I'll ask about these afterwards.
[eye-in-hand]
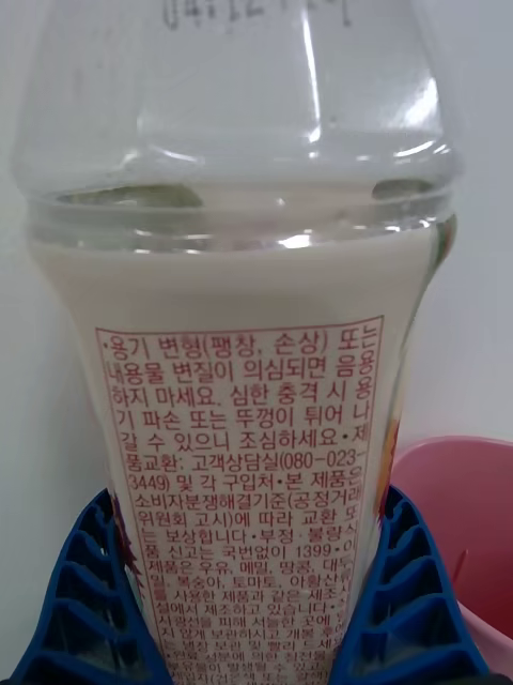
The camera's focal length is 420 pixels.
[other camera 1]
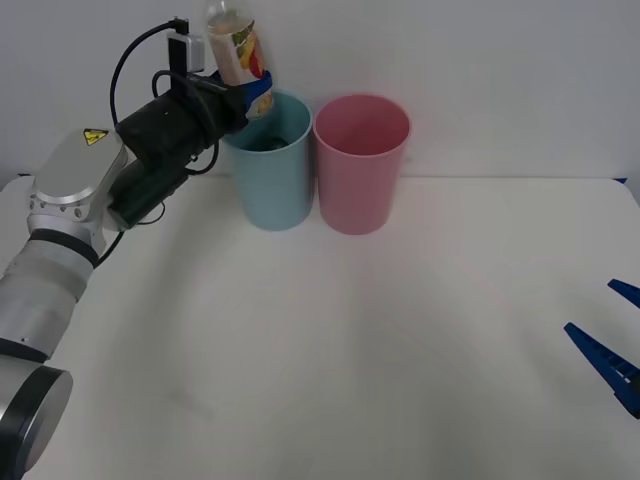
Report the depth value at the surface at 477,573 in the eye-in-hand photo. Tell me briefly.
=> Roughly 0.331 meters from the viewpoint.
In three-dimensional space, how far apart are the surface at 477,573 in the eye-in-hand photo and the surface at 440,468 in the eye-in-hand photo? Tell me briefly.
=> The distance is about 0.104 meters.
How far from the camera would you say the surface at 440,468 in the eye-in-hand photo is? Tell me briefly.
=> About 0.306 meters.
